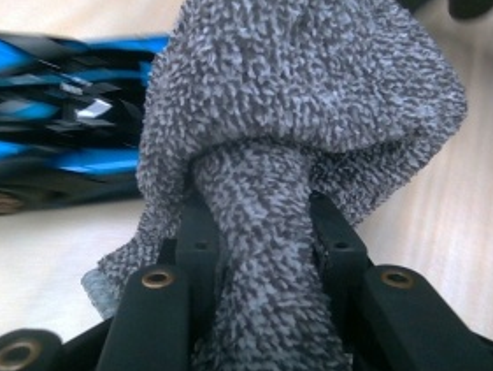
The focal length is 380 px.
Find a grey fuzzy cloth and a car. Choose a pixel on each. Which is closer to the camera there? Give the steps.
Grey fuzzy cloth: pixel (306, 95), depth ≈ 7.5 cm
Car: pixel (6, 111), depth ≈ 13.0 cm
Comparison: 7.5 < 13.0
Answer: grey fuzzy cloth
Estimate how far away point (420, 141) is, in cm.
9.0
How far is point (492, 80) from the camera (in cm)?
21.7
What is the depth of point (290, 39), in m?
0.077
